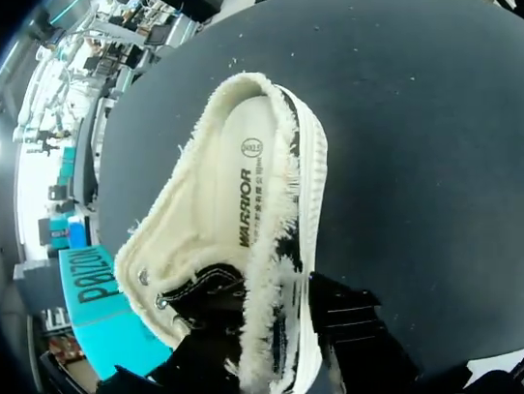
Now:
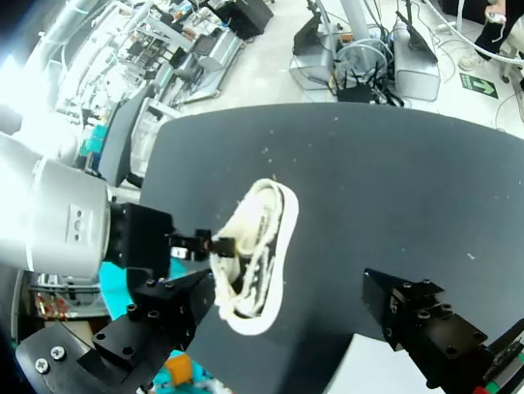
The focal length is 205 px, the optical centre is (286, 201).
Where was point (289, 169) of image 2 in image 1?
[287, 71]
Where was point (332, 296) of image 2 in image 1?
[436, 315]
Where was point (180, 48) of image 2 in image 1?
[135, 47]
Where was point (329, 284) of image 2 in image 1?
[430, 293]
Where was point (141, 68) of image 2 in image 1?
[103, 80]
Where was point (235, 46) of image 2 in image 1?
[192, 30]
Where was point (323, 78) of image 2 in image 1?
hidden
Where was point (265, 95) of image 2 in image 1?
hidden
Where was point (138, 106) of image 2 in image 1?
[94, 110]
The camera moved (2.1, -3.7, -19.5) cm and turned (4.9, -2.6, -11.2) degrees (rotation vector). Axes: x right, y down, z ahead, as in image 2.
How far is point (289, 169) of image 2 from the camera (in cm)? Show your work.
Same point in image 1: (287, 71)
Lens distortion: too large to triangulate
Depth by eye ≈ 34.5 cm
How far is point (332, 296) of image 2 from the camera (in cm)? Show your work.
Same point in image 1: (436, 315)
Lens distortion: too large to triangulate
Depth by eye ≈ 27.9 cm
